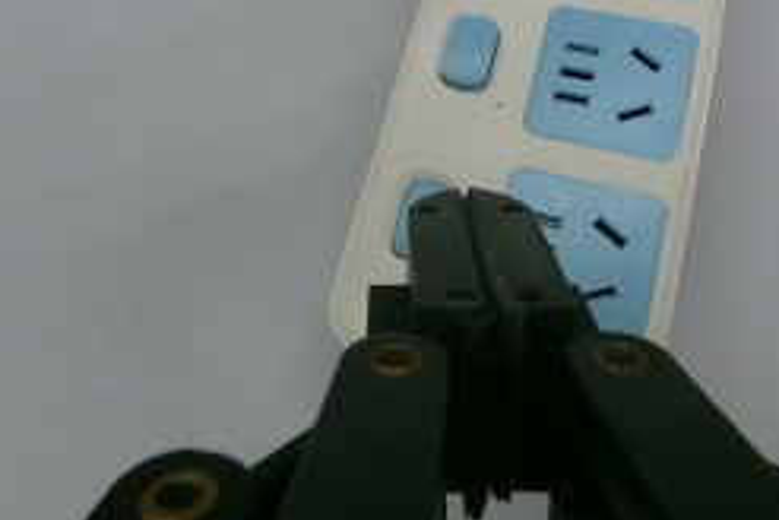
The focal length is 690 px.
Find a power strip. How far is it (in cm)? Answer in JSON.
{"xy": [558, 58], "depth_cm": 15.9}
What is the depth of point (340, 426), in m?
0.062
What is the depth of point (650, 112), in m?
0.153
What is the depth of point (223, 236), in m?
0.188
